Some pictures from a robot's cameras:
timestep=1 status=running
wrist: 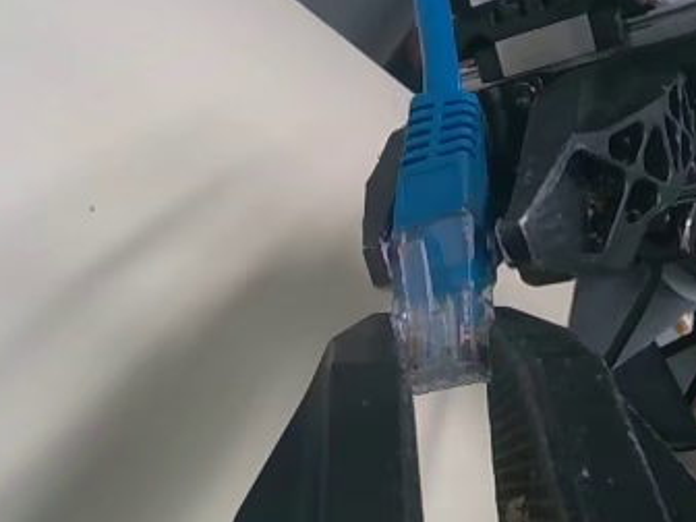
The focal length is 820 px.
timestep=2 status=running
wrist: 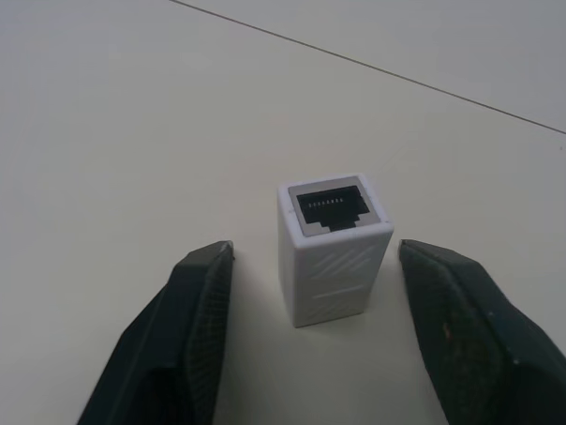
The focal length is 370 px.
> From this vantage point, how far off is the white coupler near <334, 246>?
~79 millimeters
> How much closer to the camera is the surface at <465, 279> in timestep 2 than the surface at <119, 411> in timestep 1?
172 millimeters
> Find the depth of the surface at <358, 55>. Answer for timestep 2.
~184 millimeters
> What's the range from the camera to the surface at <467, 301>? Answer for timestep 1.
~98 millimeters
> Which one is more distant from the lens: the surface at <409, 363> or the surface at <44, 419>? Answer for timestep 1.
The surface at <44, 419>
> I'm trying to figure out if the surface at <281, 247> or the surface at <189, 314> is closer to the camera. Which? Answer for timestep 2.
The surface at <189, 314>
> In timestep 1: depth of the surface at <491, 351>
~91 millimeters
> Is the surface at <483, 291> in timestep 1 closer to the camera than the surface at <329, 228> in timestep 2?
No
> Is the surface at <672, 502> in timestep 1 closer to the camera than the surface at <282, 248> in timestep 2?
Yes
